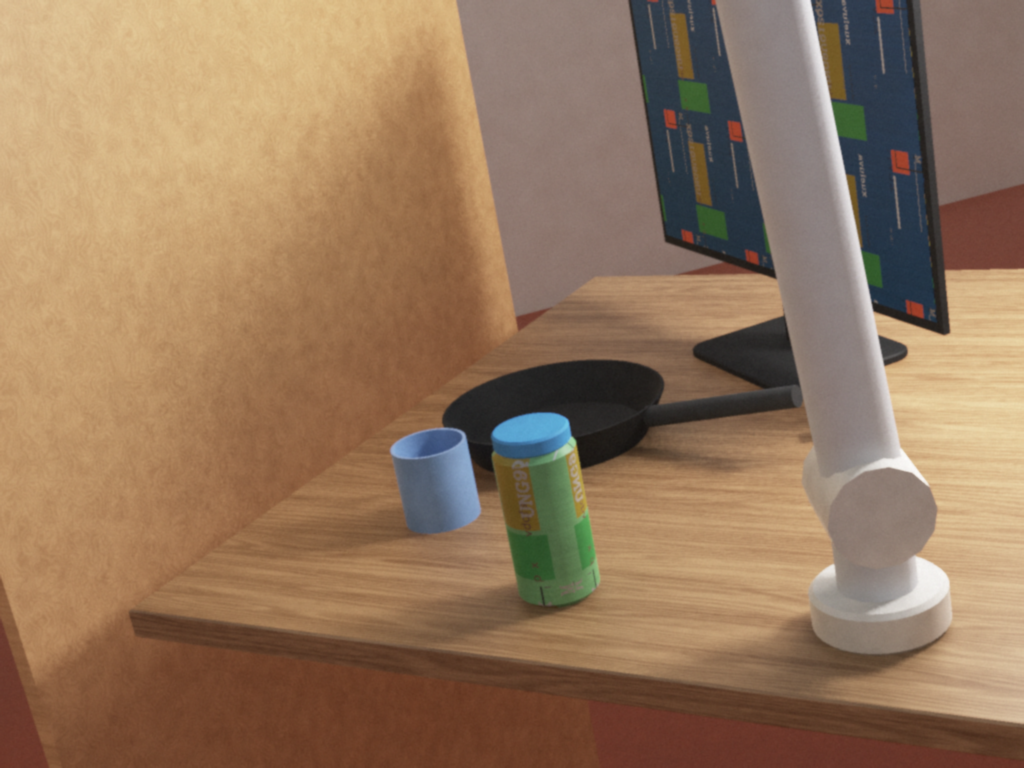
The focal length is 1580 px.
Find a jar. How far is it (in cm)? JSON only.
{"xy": [545, 510], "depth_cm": 129.5}
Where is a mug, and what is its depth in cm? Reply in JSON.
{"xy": [435, 480], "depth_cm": 150.0}
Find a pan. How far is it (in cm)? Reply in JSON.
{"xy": [595, 406], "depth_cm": 175.3}
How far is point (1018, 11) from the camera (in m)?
5.52
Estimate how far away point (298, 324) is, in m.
1.93
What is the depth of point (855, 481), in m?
1.13
